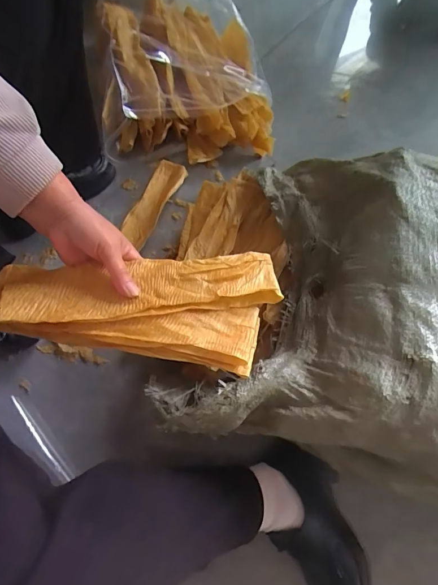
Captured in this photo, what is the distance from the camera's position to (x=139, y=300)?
404 millimetres

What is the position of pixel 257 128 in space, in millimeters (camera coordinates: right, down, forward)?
(84, -350, 806)

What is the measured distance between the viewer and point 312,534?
52.4cm

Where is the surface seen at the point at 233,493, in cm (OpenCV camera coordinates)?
(2.0, 27.5, 50.0)

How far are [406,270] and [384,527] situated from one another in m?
0.446

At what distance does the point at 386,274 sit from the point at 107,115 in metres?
0.669

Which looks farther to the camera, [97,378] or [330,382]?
[97,378]

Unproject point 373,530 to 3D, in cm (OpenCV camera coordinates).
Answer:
(26.1, 40.2, 60.6)

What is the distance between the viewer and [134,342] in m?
0.384

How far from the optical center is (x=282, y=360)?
0.487 meters

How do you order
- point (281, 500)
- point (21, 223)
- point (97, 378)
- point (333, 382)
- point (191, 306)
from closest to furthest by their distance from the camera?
point (191, 306) → point (333, 382) → point (281, 500) → point (97, 378) → point (21, 223)

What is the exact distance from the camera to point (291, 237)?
58.5 cm

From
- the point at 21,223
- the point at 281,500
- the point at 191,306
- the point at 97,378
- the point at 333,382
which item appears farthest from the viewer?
the point at 21,223

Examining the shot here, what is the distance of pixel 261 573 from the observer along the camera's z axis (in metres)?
0.585

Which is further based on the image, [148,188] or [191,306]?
[148,188]

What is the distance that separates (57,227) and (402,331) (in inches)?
16.12

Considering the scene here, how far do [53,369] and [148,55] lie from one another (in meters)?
0.654

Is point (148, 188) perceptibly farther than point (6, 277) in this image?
Yes

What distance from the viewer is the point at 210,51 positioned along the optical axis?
2.797 feet

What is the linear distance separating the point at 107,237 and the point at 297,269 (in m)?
0.297

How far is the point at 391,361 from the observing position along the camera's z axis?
1.411 feet

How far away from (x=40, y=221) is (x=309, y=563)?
571 mm

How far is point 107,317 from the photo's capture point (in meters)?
0.395
